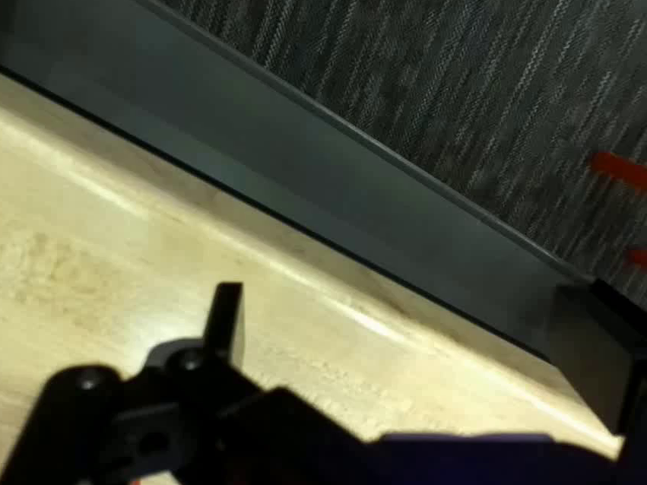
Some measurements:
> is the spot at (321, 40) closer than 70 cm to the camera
no
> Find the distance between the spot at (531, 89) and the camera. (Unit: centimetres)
Around 121 cm.
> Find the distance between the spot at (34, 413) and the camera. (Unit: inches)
That's 4 in.
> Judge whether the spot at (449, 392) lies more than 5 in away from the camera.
yes
